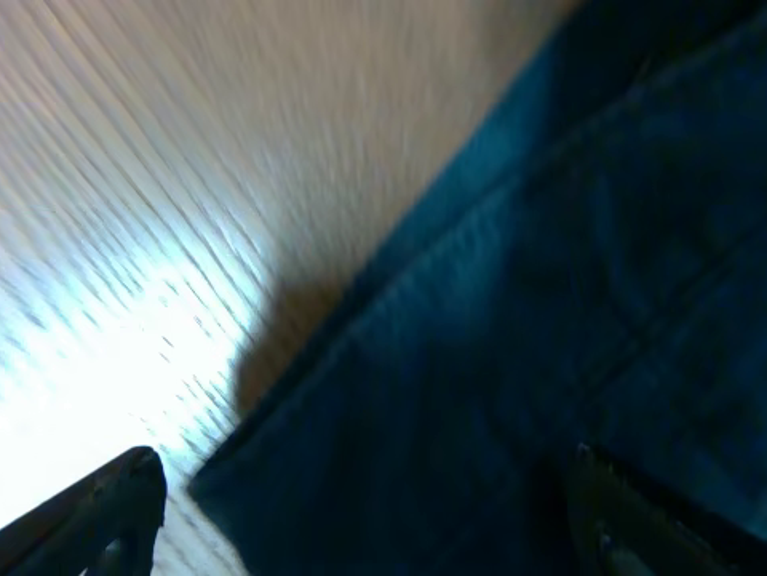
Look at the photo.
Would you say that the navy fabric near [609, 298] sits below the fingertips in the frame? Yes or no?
No.
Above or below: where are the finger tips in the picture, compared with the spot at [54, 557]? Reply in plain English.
The finger tips appear above the spot at [54, 557] in the picture.
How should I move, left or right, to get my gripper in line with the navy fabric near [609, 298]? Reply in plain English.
In the photo, the navy fabric near [609, 298] is found to the right of the gripper.
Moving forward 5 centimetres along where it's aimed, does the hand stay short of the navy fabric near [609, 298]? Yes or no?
No.
